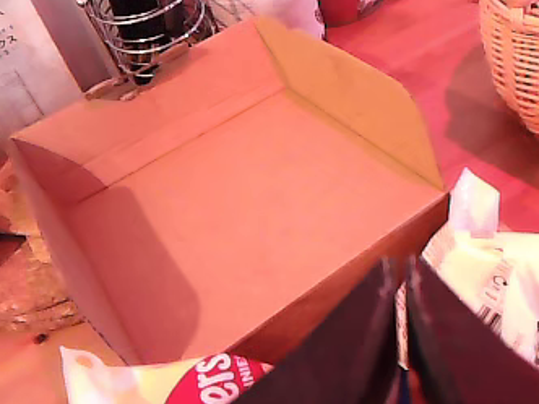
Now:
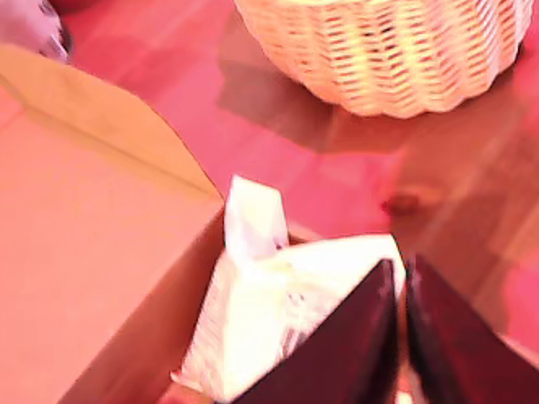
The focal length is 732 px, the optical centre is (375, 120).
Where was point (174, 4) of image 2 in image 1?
[420, 36]
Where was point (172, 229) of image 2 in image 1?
[395, 205]
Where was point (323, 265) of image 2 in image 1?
[532, 258]
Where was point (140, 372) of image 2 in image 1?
hidden
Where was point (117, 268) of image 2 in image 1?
[343, 224]
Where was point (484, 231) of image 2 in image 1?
out of view
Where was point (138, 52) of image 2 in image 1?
[381, 69]
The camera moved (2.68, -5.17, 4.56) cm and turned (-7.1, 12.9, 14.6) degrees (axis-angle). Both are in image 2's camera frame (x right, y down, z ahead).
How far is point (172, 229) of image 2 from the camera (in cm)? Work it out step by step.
Same point in image 1: (395, 205)
Lens distortion: small
With the camera's turn undone = (395, 205) rotated by (7.1, -12.9, -14.6) degrees = (240, 128)
Parallax in y = 128 - 229 = -101 px
Pixels from centre = 128 - 120 = 8 px
Depth = (focal length × move down - pixels from centre × move ahead) / parallax = (732 × (-5.17) - 8 × 4.56) / (-101) = (-3784.44 - 36.48) / (-101) = -3820.92 / (-101) = 37.8 cm
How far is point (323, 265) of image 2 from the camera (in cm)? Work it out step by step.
Same point in image 1: (532, 258)
Lens distortion: small
With the camera's turn undone = (532, 258) rotated by (7.1, -12.9, -14.6) degrees = (383, 142)
Parallax in y = 142 - 265 = -123 px
Pixels from centre = 142 - 120 = 22 px
Depth = (focal length × move down - pixels from centre × move ahead) / parallax = (732 × (-5.17) - 22 × 4.56) / (-123) = (-3784.44 - 100.32) / (-123) = -3884.76 / (-123) = 31.6 cm
